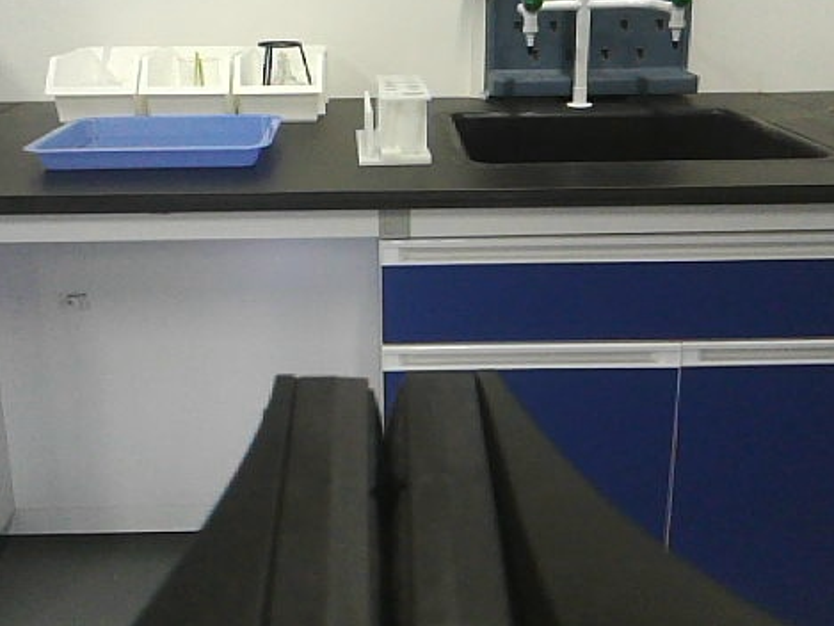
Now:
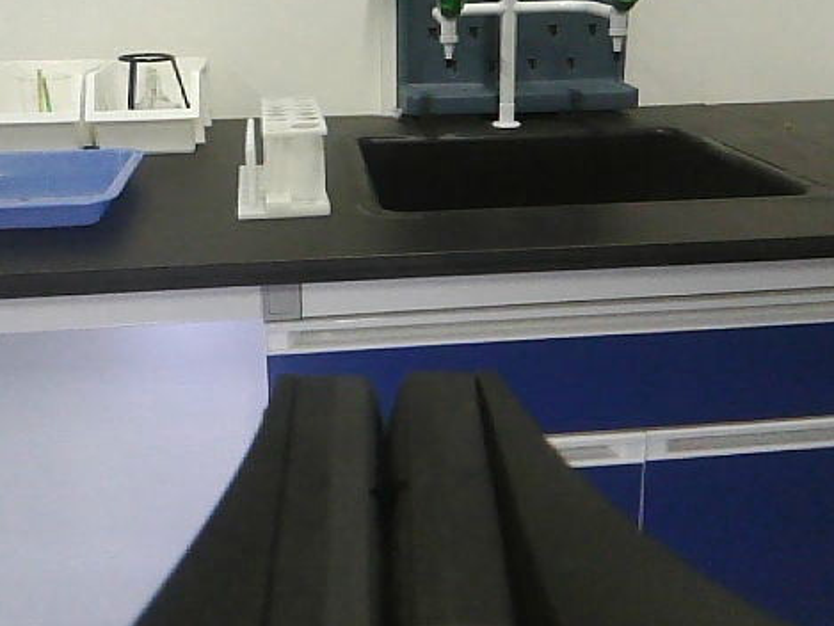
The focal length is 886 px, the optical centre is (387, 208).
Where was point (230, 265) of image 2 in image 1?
[357, 194]
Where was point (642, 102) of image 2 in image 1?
[703, 88]
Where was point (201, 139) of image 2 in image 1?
[322, 111]
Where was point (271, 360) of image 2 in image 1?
[384, 269]
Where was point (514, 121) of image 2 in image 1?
[587, 102]
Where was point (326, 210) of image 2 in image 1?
[428, 160]
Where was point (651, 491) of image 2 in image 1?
[685, 393]
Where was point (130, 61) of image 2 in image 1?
[266, 46]
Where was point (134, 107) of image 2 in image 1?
[269, 84]
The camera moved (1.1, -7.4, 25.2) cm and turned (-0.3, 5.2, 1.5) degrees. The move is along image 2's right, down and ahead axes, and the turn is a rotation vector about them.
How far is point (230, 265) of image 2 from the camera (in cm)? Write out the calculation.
Same point in image 1: (357, 194)
Lens distortion: small
Without the rotation = (357, 194) rotated by (0.3, -5.2, -1.5) degrees = (276, 191)
Disparity in y = 191 - 265 = -74 px
Pixels from centre = 191 - 208 = -17 px
Depth = (focal length * move down - pixels from centre * move ahead) / disparity = (886 * (-7.4) - (-17) * 25.2) / (-74) = (-6556.4 - (-428.4)) / (-74) = -6128 / (-74) = 82.8 cm
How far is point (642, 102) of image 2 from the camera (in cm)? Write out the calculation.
Same point in image 1: (703, 88)
Lens distortion: small
Without the rotation = (703, 88) rotated by (0.3, -5.2, -1.5) degrees = (612, 80)
Disparity in x = 612 - 642 = -30 px
Pixels from centre = 612 - 387 = 225 px
Depth = (focal length * move right - pixels from centre * move ahead) / disparity = (886 * 1.1 - 225 * 25.2) / (-30) = (974.6 - 5670) / (-30) = -4695.4 / (-30) = 156.5 cm
